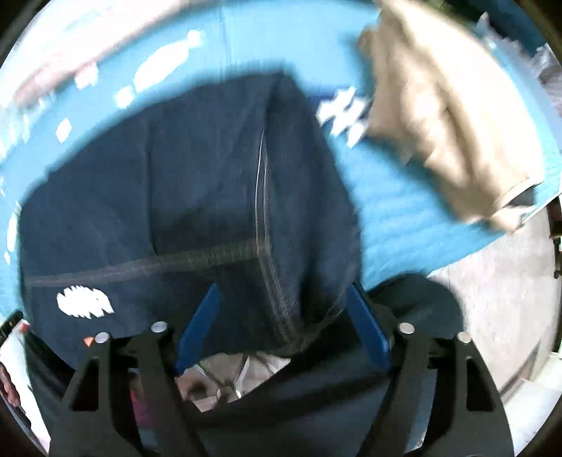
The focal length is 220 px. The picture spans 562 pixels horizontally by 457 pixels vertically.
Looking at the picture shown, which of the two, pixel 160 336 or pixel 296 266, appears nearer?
pixel 160 336

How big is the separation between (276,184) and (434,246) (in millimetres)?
159

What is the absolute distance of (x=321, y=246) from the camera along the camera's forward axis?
0.16m

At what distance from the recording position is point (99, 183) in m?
0.18

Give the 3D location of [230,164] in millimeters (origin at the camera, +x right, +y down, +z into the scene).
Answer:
(-40, -54, 171)

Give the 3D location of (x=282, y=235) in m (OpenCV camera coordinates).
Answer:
(0.002, 0.004, 0.167)

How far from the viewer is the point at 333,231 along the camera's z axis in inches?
6.34

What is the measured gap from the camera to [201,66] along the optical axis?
210 mm

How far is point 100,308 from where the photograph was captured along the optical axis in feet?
0.54

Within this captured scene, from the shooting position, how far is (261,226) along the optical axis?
16.8cm

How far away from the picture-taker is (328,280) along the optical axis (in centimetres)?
15.8

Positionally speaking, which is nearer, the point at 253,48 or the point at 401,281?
the point at 401,281

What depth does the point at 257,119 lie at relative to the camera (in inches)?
6.93

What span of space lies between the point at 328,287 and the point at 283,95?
17.6 cm

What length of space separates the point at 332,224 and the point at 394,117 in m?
0.12

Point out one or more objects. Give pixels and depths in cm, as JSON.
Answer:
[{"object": "teal bedspread", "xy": [397, 211], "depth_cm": 17.6}, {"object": "crumpled beige garment", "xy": [446, 116], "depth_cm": 12.4}]

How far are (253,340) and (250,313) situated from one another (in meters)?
0.02

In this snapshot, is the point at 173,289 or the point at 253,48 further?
the point at 253,48
